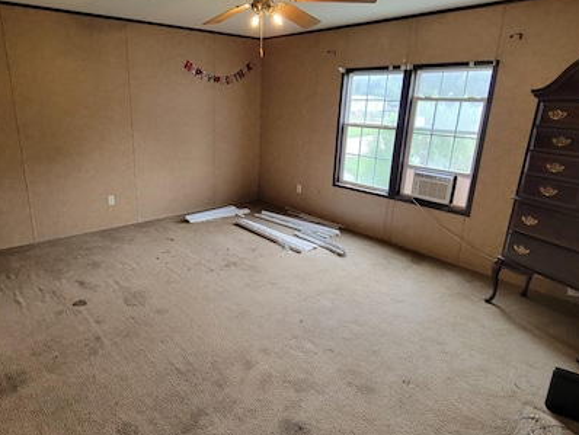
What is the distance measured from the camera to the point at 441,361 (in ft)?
8.62

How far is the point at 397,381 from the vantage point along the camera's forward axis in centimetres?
241

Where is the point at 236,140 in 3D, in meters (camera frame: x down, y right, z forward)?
(-1.18, -0.84, 5.71)

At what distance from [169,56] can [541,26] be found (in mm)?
3846

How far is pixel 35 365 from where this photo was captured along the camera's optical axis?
2.23 m

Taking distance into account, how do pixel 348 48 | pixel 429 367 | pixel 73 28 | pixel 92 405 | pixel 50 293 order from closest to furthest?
pixel 92 405 < pixel 429 367 < pixel 50 293 < pixel 73 28 < pixel 348 48

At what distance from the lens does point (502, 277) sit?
383 centimetres

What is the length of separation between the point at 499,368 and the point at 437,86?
2.75 metres

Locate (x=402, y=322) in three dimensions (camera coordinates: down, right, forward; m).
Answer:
(0.80, 0.84, 3.04)

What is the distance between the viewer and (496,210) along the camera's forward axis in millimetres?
3814

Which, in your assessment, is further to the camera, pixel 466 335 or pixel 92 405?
pixel 466 335

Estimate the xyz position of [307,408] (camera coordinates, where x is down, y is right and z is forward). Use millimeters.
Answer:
(1048, 84, 2129)

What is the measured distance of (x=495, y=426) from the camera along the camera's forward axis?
2.14 m

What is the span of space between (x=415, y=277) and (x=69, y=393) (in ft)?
10.0

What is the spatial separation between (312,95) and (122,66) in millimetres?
2416

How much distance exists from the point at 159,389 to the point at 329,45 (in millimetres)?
4266

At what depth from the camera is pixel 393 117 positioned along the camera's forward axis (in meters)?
4.45

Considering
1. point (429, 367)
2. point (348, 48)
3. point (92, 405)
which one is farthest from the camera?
point (348, 48)

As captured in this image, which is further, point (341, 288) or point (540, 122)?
point (341, 288)

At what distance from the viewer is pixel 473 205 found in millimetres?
3942

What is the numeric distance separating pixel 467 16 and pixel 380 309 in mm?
2804

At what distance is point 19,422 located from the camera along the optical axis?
1.84m
